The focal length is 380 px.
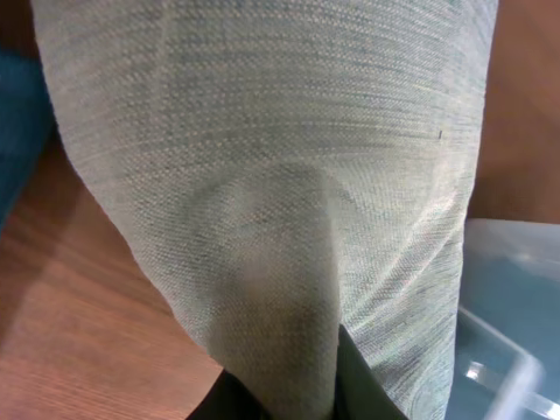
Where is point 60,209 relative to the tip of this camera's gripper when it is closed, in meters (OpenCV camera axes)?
(-0.126, -0.034, 0.122)

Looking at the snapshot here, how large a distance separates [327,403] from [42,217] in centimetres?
20.4

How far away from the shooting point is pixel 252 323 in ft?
0.250

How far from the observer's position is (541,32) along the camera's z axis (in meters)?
0.284

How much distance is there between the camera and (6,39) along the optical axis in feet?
0.658

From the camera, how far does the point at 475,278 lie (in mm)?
267

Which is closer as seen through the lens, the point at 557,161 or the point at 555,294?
the point at 555,294

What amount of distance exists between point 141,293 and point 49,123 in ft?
0.355

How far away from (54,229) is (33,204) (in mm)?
17

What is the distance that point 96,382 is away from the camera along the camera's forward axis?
0.234 m

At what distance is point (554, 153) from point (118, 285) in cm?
34.7

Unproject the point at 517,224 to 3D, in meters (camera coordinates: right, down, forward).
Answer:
(0.168, 0.010, 0.258)

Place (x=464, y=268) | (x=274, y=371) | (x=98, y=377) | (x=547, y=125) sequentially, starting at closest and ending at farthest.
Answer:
(x=274, y=371)
(x=98, y=377)
(x=464, y=268)
(x=547, y=125)

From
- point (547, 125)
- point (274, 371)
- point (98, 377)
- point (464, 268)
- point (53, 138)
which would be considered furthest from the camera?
point (547, 125)

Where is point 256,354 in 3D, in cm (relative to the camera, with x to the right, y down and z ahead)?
(-0.5, 2.9, 7.6)

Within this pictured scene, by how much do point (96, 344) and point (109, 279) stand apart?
0.041m

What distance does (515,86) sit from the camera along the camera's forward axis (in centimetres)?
28.4

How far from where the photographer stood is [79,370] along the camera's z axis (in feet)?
0.757

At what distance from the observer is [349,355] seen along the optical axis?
0.075m

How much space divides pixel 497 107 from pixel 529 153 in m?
0.050

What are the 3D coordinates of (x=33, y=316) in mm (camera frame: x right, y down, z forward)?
(-140, 61, 220)

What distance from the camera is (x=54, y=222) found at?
21.7cm

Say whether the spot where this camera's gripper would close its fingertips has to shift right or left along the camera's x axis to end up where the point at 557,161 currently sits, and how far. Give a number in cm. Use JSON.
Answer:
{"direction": "right", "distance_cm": 22.9}

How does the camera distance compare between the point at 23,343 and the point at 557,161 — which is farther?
the point at 557,161

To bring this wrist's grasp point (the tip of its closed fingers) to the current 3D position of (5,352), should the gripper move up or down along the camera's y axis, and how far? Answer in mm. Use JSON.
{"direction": "down", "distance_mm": 47}

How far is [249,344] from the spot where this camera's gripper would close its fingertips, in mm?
23

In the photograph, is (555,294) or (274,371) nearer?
(274,371)
